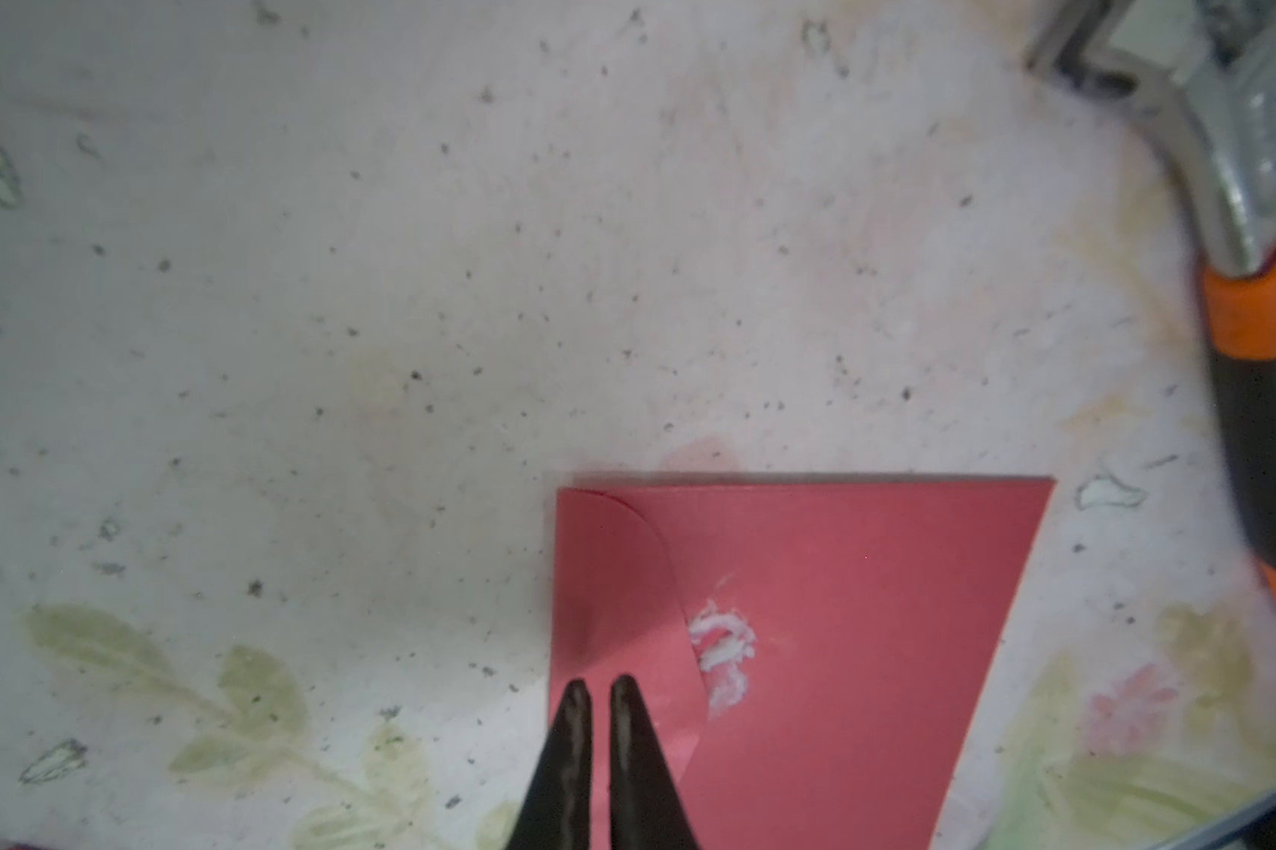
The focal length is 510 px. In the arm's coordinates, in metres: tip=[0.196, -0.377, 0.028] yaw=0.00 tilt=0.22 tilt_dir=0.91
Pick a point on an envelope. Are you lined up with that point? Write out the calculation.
Envelope: pixel (800, 613)
Going straight down, the gripper lands at: (592, 650)
Gap right in the picture ≈ 0.047 m
Gap up in the picture ≈ 0.004 m
Picture right, in the arm's axes = (cos(yaw), sin(yaw)) = (cos(0.00), sin(0.00)) = (1.000, 0.000)
Picture up, in the arm's axes = (-sin(yaw), cos(yaw)) = (0.000, 1.000)
Move = gap right × picture right + gap up × picture up = 0.047 × (1.000, 0.000) + 0.004 × (0.000, 1.000) = (0.047, 0.004) m
Goal = tip + move = (0.196, -0.377) + (0.047, 0.004) = (0.243, -0.373) m
Distance to move = √(0.047² + 0.004²) = 0.047 m
Lined up (within 0.02 m)? 0.047 ≥ 0.02, so no
